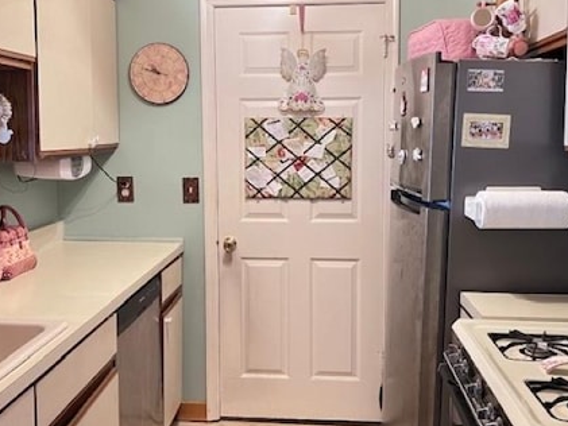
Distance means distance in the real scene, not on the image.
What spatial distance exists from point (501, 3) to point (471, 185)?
77 cm

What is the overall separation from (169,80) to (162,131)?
25cm

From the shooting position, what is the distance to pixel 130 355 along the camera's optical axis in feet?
7.19

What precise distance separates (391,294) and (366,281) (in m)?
0.50

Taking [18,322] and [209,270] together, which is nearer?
[18,322]

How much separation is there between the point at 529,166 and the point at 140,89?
181cm

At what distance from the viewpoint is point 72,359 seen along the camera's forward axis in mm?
1660

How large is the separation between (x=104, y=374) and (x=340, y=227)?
1.41 metres

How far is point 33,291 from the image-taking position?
2039 millimetres

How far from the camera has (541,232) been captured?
2.00m

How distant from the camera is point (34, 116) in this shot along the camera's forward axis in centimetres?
211

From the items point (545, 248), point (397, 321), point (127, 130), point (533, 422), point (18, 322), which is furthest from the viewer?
point (127, 130)

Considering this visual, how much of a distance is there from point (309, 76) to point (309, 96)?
0.10m

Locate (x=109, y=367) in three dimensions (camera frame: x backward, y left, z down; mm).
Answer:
(-1970, 556, 493)

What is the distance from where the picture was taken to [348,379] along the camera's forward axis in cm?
307

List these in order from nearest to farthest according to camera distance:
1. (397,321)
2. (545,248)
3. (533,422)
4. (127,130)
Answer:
(533,422), (545,248), (397,321), (127,130)

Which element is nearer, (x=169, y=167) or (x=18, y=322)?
(x=18, y=322)

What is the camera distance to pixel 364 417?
10.1 feet

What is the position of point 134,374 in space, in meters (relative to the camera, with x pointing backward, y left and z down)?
(-2.24, 0.54, 0.58)

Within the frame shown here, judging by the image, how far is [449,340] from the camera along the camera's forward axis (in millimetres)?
2031

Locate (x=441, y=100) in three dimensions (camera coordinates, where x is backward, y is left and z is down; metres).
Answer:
(-1.96, -0.50, -0.36)

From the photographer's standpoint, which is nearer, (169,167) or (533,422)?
(533,422)

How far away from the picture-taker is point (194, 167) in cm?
297
